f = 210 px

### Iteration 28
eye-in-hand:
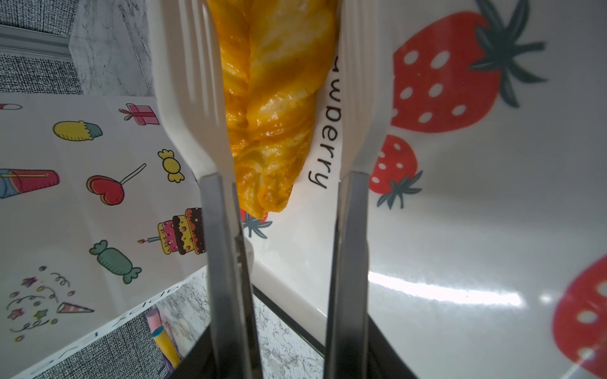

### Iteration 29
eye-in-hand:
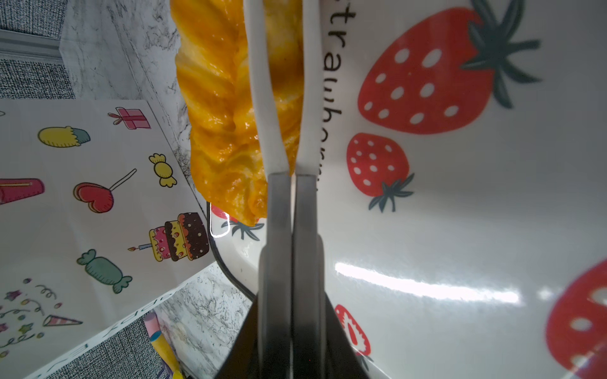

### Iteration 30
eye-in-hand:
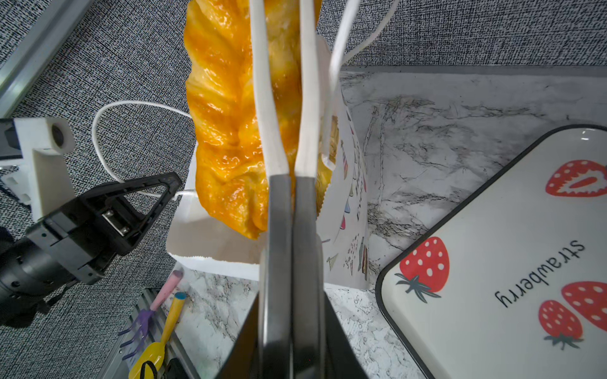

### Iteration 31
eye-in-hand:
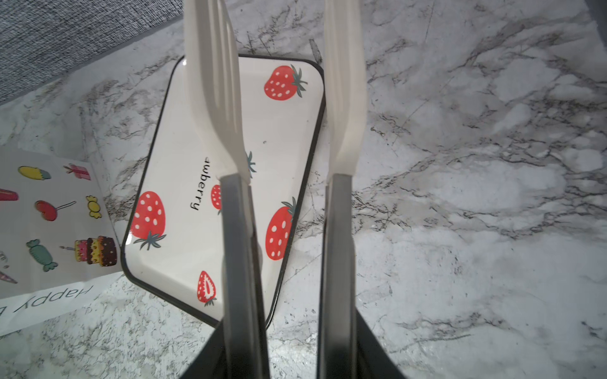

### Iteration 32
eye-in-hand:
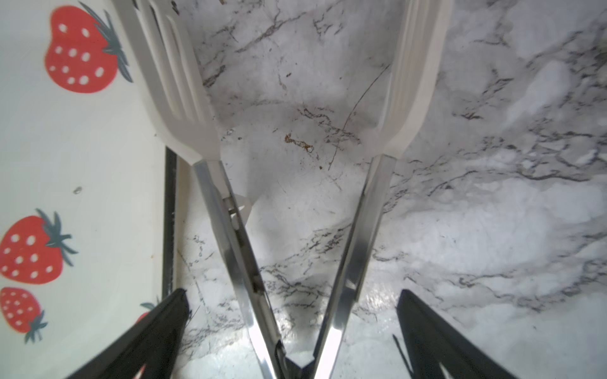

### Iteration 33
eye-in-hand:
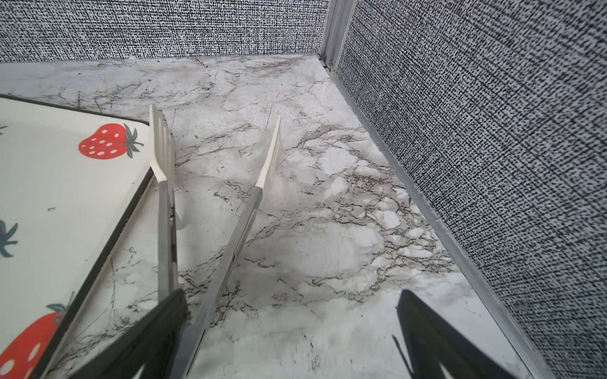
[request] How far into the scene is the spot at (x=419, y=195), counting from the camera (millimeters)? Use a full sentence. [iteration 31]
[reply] The depth of the spot at (x=419, y=195) is 246 mm.
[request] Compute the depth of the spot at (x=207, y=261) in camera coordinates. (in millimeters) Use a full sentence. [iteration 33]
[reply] From where the picture was taken, the spot at (x=207, y=261) is about 199 mm away.
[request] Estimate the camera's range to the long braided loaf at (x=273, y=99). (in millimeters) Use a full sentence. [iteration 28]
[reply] The depth of the long braided loaf at (x=273, y=99) is 118 mm.
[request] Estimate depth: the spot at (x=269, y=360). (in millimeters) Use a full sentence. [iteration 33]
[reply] The estimated depth of the spot at (x=269, y=360) from the camera is 167 mm.
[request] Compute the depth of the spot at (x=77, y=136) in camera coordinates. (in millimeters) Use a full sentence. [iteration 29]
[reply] The camera is separated from the spot at (x=77, y=136) by 206 mm.
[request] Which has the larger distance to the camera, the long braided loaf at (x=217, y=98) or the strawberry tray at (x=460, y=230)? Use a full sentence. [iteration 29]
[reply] Comparing the strawberry tray at (x=460, y=230) and the long braided loaf at (x=217, y=98), the more distant object is the long braided loaf.
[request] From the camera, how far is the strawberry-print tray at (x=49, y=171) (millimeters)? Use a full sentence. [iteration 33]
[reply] From the lens, the strawberry-print tray at (x=49, y=171) is about 219 mm away.
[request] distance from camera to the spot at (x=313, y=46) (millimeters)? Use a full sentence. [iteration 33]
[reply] Measured from the camera, the spot at (x=313, y=46) is 461 mm away.
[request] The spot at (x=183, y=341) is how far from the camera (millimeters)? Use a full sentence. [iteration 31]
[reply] The distance from the camera to the spot at (x=183, y=341) comes out to 305 mm.
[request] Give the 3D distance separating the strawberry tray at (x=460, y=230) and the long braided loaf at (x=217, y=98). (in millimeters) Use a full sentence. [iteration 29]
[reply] The segment joining the strawberry tray at (x=460, y=230) and the long braided loaf at (x=217, y=98) has a length of 150 mm.
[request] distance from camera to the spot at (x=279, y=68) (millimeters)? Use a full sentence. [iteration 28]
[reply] The distance from the camera to the spot at (x=279, y=68) comes out to 112 mm.
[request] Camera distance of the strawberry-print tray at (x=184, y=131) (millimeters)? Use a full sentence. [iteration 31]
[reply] The range from the camera to the strawberry-print tray at (x=184, y=131) is 344 mm.
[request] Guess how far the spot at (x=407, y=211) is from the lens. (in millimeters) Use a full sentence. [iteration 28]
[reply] The spot at (x=407, y=211) has a depth from the camera of 120 mm.
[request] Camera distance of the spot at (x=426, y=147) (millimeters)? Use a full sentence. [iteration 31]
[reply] The camera is separated from the spot at (x=426, y=147) by 251 mm.
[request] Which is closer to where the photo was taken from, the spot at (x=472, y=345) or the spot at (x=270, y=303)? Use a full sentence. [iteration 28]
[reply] Between the spot at (x=270, y=303) and the spot at (x=472, y=345), the nearer to the camera turns out to be the spot at (x=472, y=345).
